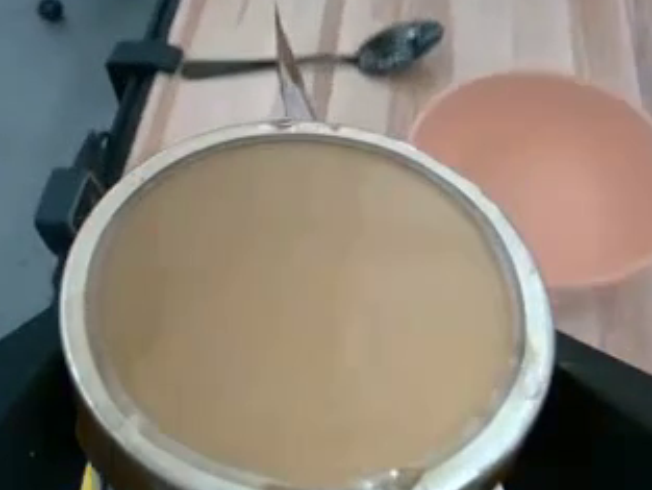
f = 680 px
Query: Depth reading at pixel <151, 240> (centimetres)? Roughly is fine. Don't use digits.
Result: nine centimetres
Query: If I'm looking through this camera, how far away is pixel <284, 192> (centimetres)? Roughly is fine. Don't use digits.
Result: ten centimetres
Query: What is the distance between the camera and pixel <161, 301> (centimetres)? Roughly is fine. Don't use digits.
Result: eight centimetres
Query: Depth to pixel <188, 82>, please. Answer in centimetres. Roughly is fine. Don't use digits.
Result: fifty-three centimetres
